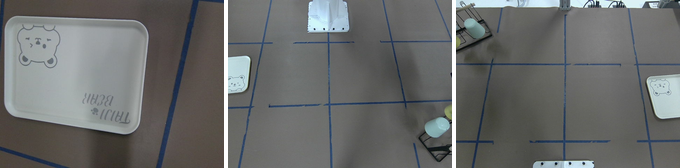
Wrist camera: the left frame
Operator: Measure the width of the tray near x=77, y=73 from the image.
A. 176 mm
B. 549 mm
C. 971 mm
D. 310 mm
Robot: D
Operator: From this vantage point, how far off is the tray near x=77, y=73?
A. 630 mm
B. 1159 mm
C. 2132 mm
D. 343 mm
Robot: D
